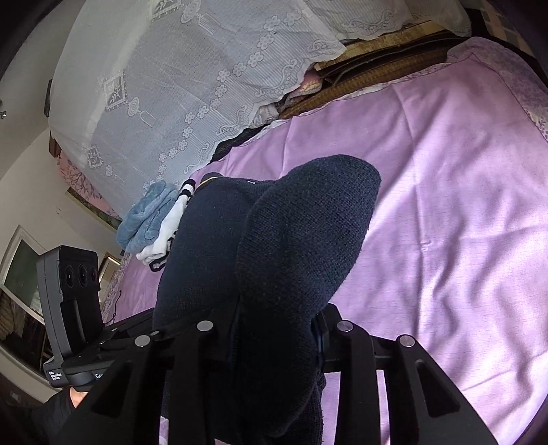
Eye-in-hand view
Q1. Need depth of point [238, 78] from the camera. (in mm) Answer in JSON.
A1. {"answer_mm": 497}

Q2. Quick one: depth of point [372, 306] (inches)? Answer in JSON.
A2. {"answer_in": 6.9}

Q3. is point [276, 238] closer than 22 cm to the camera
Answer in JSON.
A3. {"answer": true}

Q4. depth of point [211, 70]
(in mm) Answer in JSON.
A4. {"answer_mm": 486}

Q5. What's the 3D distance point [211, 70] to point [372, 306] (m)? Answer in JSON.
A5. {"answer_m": 0.710}

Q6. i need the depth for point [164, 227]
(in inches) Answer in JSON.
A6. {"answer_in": 19.6}

